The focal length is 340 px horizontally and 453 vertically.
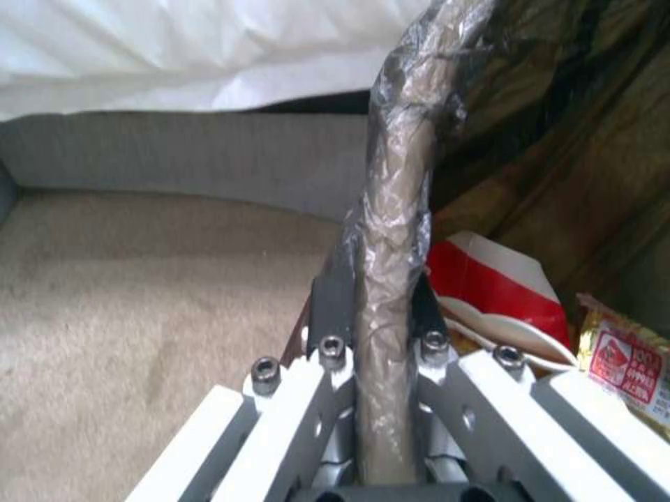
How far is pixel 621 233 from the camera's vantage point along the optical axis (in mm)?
206

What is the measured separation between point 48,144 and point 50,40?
12.53 inches

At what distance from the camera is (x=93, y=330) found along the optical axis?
1.629ft

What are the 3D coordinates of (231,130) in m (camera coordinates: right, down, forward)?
(-0.167, -0.152, 0.558)

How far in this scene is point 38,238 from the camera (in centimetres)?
55.9

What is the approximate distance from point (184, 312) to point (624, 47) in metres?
0.542

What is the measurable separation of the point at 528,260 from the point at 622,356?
0.067 metres

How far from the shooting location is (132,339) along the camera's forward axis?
1.634 ft

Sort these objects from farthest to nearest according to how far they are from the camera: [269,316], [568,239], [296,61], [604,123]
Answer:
[269,316]
[296,61]
[568,239]
[604,123]

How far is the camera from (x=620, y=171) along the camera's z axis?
193 mm

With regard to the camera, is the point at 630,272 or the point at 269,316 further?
the point at 269,316

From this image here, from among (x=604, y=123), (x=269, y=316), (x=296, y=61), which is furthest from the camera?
(x=269, y=316)

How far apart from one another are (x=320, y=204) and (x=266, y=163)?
113mm

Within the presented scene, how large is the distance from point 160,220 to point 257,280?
202mm

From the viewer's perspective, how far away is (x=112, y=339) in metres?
0.494

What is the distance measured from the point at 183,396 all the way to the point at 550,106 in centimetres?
47.7

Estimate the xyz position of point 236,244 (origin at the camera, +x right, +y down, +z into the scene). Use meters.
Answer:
(-0.171, -0.012, 0.602)

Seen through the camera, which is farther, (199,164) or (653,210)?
(199,164)

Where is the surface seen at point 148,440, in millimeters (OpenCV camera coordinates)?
(-236, 180, 432)

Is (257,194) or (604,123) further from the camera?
(257,194)

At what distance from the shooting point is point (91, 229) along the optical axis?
1.904ft

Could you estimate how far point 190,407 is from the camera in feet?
1.507

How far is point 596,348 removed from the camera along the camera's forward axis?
0.209 metres
